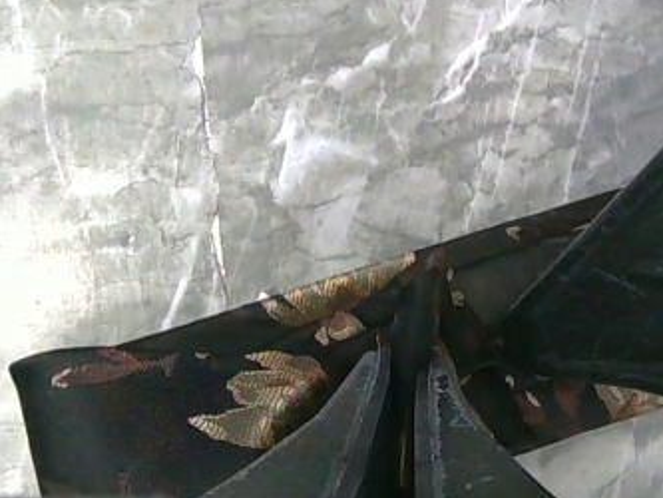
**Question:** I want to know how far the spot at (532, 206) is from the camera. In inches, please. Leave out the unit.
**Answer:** 7.6

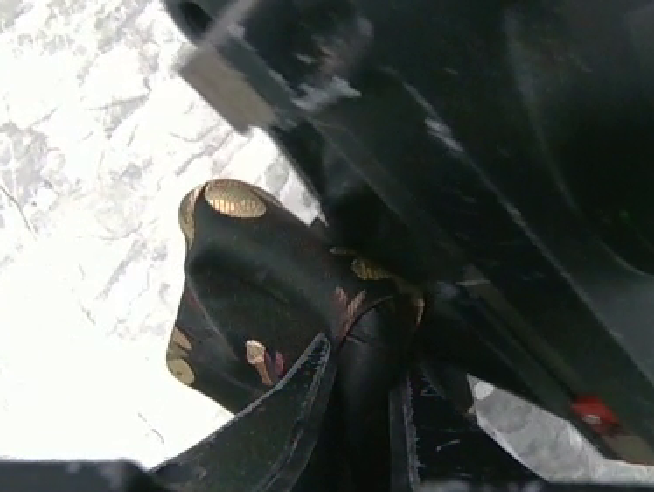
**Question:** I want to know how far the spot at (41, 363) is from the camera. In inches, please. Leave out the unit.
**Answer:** 8.0

